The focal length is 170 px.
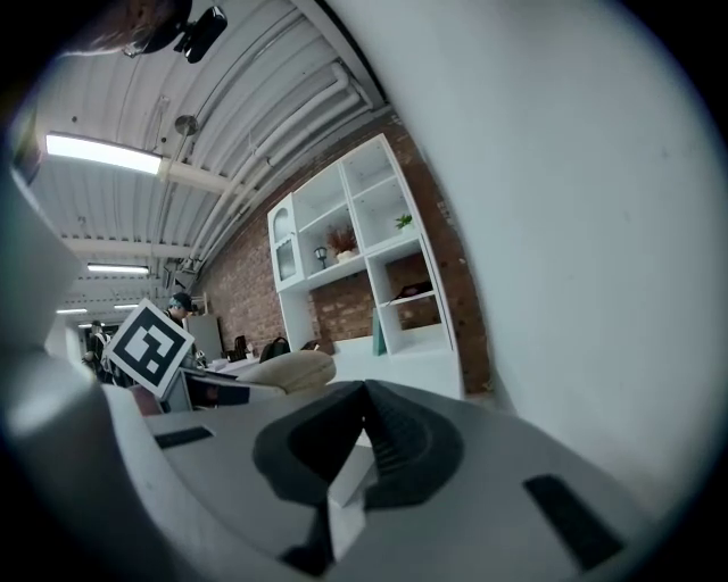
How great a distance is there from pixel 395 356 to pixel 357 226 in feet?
2.136

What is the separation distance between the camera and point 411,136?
1.026m

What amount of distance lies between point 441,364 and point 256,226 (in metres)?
2.338

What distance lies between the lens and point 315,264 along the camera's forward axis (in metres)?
1.082

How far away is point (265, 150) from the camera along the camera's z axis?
115.8 cm

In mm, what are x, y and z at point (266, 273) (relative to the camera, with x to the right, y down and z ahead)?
(-1060, -185, 1701)

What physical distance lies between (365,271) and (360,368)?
2.156ft

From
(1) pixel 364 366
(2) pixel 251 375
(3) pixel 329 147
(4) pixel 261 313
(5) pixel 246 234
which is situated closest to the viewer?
(2) pixel 251 375

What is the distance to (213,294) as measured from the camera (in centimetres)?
257.2

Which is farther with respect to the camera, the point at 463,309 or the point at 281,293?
the point at 281,293

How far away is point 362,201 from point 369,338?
2.670ft

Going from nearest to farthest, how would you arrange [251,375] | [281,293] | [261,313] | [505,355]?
[251,375] < [505,355] < [281,293] < [261,313]

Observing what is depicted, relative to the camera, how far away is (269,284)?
66.00 inches

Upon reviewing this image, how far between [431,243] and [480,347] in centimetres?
66.6

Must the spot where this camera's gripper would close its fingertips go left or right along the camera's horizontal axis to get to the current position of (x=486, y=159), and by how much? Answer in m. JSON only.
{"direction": "right", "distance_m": 0.267}

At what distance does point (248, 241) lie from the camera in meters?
1.939

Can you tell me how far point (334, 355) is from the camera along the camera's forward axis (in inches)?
43.70

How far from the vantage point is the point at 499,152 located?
0.210 m

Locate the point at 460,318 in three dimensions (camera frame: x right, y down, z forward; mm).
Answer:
(538, 161, 894)

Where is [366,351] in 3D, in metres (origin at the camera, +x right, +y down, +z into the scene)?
(0.011, 0.372, 1.005)

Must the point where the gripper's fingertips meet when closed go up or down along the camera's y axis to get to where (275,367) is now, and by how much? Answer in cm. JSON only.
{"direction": "down", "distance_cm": 4.4}

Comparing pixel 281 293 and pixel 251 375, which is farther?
pixel 281 293

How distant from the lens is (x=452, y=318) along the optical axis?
915mm

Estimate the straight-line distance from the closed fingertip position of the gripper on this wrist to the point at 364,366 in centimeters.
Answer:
70.4

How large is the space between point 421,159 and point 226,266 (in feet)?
9.559

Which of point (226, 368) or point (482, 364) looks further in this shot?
point (226, 368)

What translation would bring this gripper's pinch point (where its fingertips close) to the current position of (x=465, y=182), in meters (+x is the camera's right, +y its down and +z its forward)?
(0.336, -0.407, 0.354)
